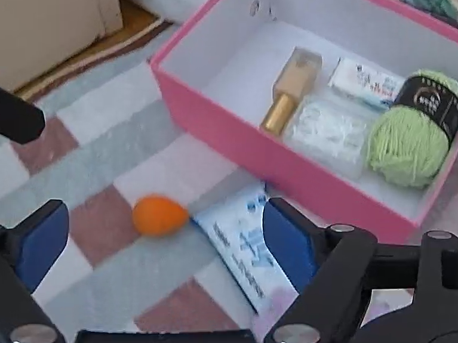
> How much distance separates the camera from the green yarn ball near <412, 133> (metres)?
0.355
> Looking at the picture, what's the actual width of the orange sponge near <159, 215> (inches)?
2.1
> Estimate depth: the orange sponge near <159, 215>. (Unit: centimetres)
39.3
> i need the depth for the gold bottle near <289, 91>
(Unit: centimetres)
45.1
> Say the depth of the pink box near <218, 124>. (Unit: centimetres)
40.1
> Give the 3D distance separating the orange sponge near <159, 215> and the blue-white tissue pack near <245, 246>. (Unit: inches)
3.2
